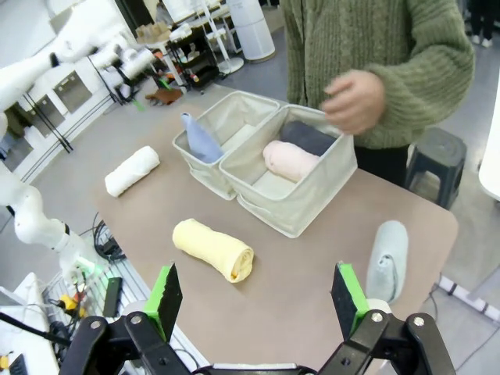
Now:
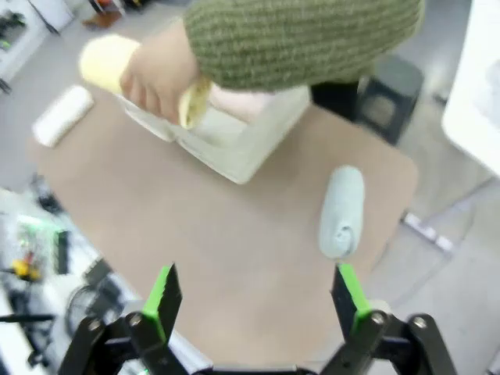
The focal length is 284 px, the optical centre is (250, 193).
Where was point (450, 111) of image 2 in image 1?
[486, 166]
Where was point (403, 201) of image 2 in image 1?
[446, 251]
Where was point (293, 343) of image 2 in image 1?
out of view
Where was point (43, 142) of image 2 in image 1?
[108, 191]
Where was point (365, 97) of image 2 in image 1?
[413, 173]
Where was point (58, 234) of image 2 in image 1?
[112, 282]
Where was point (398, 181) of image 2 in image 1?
[441, 233]
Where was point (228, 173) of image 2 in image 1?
[282, 227]
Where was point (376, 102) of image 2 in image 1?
[424, 179]
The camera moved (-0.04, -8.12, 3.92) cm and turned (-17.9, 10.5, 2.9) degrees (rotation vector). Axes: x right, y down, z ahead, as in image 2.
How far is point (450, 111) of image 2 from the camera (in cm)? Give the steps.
Same point in image 1: (486, 166)
Lens distortion: too large to triangulate
Depth ≈ 59.6 cm
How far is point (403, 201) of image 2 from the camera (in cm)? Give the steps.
Same point in image 1: (446, 251)
Lens distortion: too large to triangulate
Depth ≈ 54.0 cm
